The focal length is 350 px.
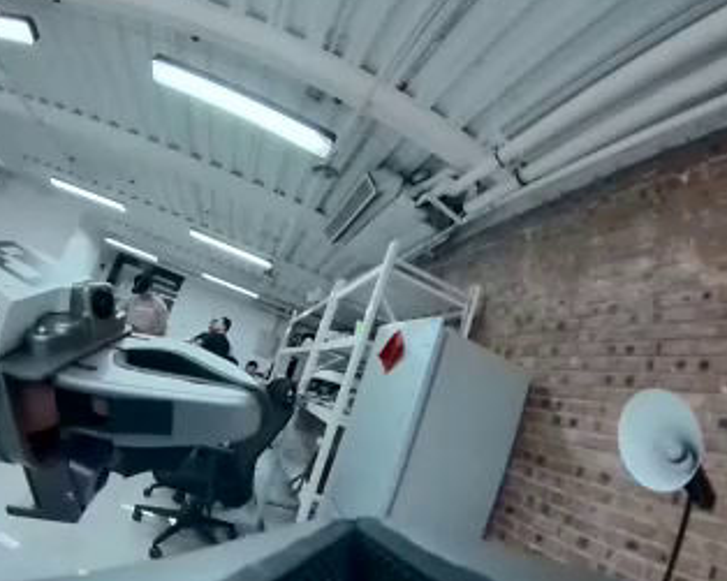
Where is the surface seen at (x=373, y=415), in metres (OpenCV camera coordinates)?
(0.044, 0.508, 1.357)

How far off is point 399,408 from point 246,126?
244.0 cm

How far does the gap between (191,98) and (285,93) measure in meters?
0.835

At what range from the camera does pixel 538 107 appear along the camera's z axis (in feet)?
5.640

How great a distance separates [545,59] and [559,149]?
0.466m

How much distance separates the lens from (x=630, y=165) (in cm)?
141.0

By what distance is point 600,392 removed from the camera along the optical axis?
1.126m

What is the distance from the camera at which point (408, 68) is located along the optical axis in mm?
1807

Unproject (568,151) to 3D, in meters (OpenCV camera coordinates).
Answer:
(0.939, -0.660, 1.457)

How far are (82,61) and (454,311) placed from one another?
3.443 metres

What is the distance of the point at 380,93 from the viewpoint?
1.880 metres

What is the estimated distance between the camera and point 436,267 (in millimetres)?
2743

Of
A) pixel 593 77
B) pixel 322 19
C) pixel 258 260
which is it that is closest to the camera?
pixel 593 77

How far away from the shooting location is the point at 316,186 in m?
3.097

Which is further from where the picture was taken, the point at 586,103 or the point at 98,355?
the point at 586,103

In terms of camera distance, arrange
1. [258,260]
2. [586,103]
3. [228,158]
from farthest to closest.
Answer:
1. [258,260]
2. [228,158]
3. [586,103]

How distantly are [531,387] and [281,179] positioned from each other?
8.994ft

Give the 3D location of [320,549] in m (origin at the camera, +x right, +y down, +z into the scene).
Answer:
(-0.012, 0.074, 0.083)

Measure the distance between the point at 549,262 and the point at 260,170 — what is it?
8.470 feet

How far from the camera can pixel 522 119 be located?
72.20 inches

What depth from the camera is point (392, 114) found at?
1.920 m

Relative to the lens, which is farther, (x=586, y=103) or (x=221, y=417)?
(x=586, y=103)
